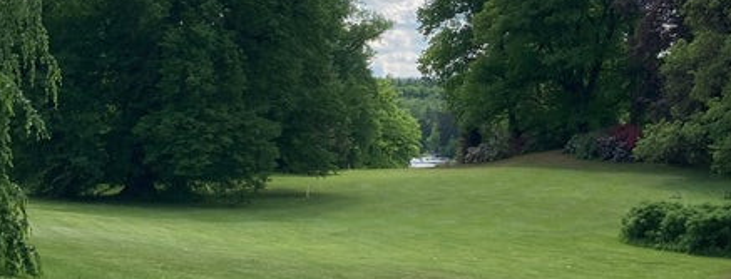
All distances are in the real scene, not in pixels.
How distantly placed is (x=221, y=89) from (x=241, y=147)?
7.95ft

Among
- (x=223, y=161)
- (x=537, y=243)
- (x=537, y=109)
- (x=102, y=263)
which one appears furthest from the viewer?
(x=537, y=109)

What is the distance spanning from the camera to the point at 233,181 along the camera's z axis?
39.3 metres

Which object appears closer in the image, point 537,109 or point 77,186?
point 77,186

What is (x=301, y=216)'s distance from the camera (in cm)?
3451

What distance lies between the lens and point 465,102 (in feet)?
197

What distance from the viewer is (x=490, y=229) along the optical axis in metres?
31.5

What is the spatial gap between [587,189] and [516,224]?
8338 mm

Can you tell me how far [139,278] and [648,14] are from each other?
34.2 metres

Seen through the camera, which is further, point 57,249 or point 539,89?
point 539,89

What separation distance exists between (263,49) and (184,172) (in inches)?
232

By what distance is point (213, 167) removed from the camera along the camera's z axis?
37357mm

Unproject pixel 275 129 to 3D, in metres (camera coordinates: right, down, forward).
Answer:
(-3.10, -0.35, 37.51)

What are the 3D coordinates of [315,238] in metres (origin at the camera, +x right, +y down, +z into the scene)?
(-1.28, 2.52, 27.92)

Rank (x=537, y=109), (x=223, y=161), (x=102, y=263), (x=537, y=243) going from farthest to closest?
(x=537, y=109) > (x=223, y=161) > (x=537, y=243) > (x=102, y=263)

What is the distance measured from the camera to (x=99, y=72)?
39061 millimetres

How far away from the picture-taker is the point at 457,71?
2551 inches

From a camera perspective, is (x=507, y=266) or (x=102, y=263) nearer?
(x=102, y=263)

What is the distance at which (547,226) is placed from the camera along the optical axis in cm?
3242

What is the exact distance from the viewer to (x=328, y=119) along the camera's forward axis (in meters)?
42.2

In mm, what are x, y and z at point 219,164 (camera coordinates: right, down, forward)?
(-4963, 852, 37375)

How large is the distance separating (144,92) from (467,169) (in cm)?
1705

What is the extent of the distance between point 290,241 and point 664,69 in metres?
16.1
